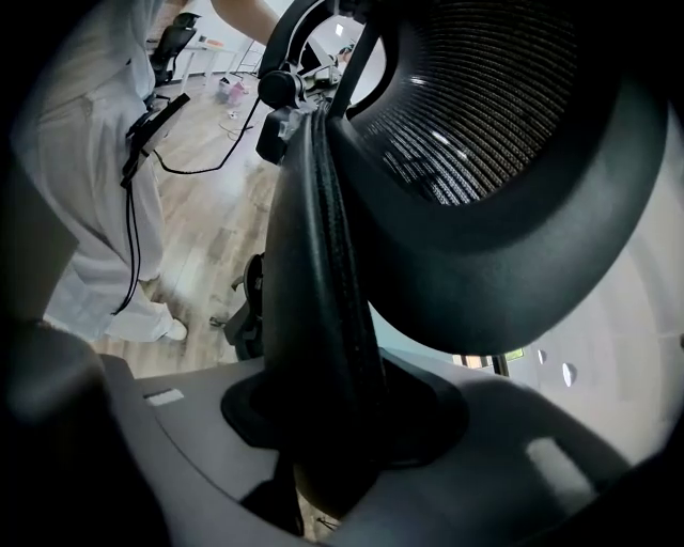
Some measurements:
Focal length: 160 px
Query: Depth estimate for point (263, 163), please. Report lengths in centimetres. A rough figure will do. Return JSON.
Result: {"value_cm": 151}
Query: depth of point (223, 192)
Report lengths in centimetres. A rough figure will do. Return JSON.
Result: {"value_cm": 107}
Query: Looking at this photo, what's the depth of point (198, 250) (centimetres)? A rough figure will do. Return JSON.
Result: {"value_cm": 81}
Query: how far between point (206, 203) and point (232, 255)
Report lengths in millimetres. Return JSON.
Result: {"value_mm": 499}
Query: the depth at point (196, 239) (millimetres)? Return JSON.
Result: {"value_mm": 817}
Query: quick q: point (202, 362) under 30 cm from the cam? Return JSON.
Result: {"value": false}
